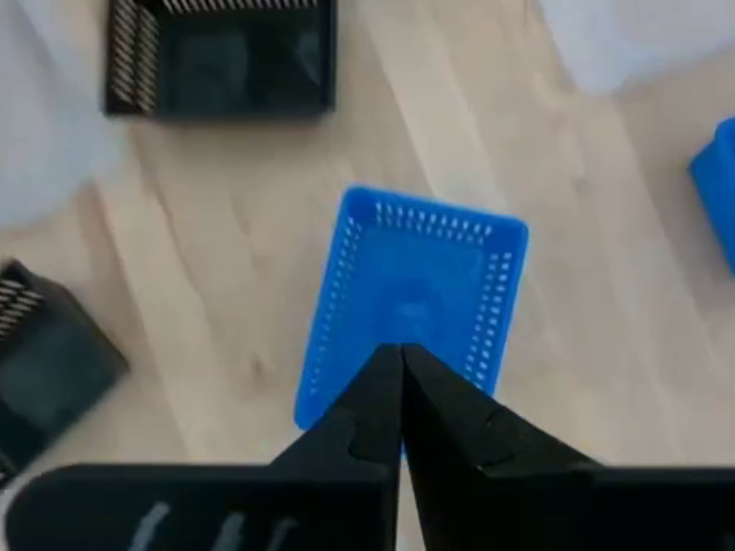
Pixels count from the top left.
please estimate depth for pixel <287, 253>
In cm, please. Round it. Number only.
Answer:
36
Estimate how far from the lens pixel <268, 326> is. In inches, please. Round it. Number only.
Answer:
14
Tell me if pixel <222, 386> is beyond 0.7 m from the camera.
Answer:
nope
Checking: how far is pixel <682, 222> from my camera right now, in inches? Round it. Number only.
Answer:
13
